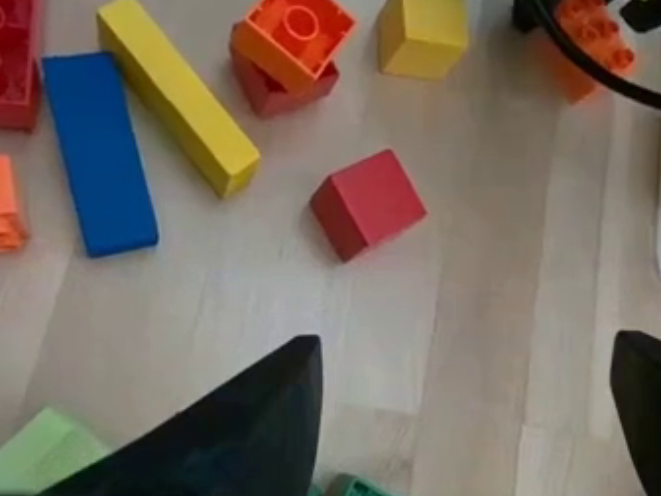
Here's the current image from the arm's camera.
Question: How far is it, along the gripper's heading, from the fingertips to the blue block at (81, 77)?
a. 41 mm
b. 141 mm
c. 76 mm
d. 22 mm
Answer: b.

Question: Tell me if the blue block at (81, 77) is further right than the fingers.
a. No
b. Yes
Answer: a.

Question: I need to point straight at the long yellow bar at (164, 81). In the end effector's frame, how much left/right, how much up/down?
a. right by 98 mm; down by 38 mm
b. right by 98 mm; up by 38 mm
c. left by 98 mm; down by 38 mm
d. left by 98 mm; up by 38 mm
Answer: d.

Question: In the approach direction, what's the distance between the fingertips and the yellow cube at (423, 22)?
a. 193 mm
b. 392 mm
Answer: a.

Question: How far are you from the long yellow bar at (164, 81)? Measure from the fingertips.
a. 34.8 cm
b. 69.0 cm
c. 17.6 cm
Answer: c.

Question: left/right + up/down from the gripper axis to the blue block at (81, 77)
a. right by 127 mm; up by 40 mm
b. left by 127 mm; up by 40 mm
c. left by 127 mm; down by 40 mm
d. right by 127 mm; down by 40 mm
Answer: b.

